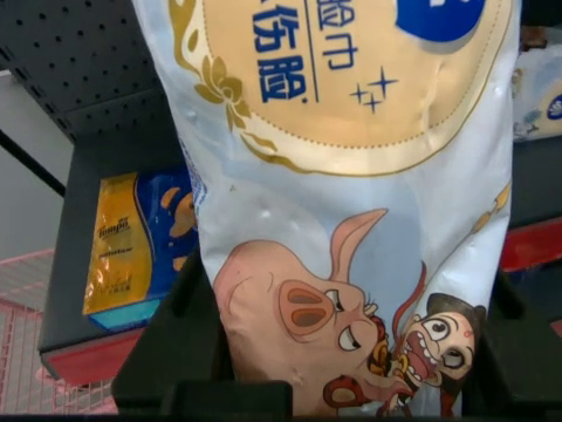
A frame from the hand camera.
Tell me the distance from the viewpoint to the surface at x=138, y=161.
0.504 metres
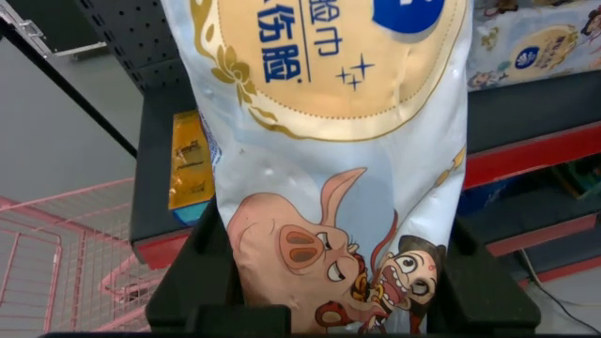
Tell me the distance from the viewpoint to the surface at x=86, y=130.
1.980 metres
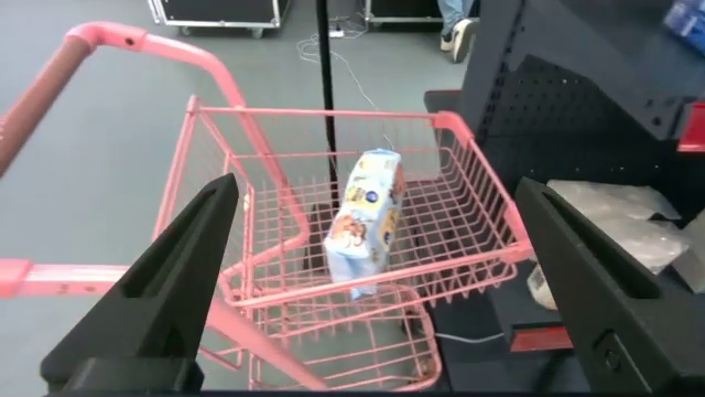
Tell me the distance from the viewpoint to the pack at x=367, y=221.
0.519 metres
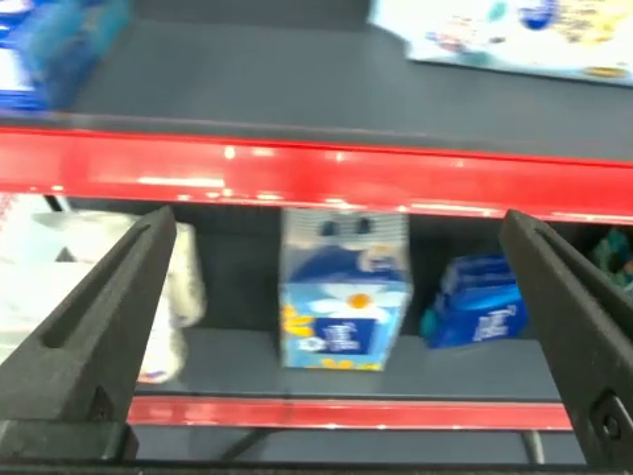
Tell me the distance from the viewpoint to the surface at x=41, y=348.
0.076 metres
